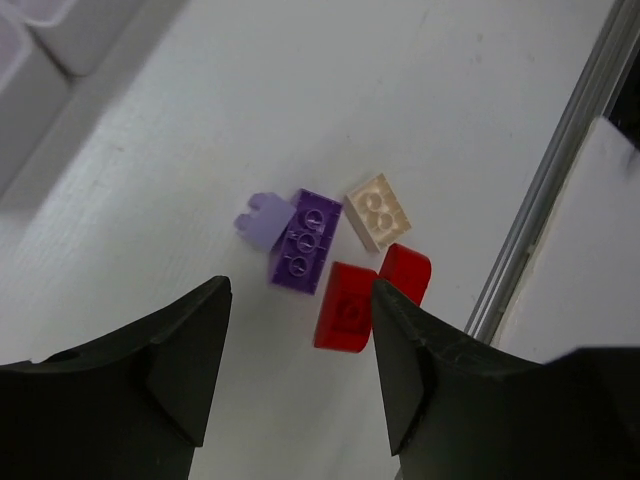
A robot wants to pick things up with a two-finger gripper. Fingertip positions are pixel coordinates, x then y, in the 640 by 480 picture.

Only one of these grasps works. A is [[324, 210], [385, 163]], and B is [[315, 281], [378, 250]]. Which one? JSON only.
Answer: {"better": "A", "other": "finger_hits_object"}

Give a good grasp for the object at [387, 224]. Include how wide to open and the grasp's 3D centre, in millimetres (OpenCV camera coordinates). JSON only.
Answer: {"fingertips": [[341, 232], [398, 192]], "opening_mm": 54, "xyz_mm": [42, -23, 284]}

